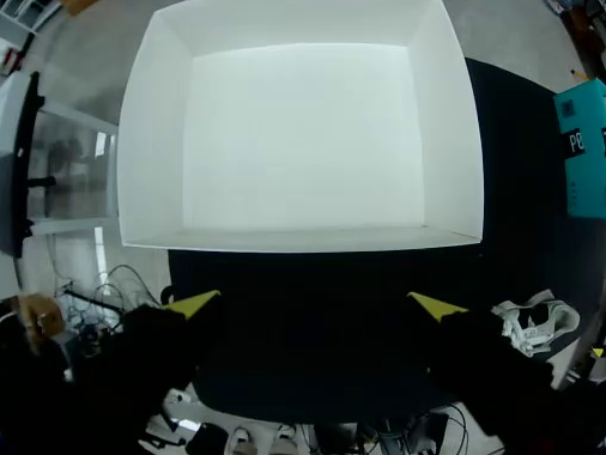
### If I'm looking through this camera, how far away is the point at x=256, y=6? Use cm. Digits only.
23.4

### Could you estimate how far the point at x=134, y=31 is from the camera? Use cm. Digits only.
110.1

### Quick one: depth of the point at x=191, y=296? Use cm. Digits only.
37.4

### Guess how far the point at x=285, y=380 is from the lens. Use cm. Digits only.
38.3

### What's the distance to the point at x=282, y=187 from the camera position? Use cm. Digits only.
34.7

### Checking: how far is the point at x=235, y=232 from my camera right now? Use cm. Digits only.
34.1

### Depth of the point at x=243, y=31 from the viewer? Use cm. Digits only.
28.6

